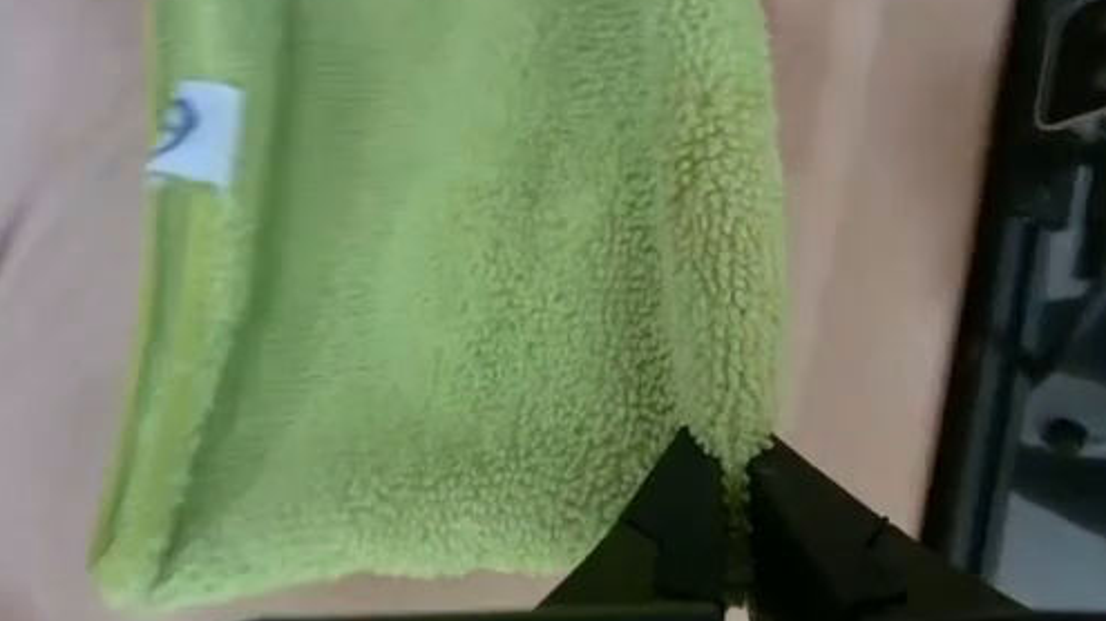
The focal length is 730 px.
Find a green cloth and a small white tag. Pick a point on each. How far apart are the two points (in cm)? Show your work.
Green cloth: at (465, 298), depth ≈ 15.8 cm
Small white tag: at (193, 155), depth ≈ 14.8 cm
Offset across the image ≈ 6.1 cm
Depth offset = 15.8 - 14.8 = 1.0 cm
Total distance = √(offset across the image² + depth offset²) = √(6.1² + 1.0²) = 6.2 cm
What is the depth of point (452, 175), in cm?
16.4
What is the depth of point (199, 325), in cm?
14.7
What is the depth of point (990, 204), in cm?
22.9
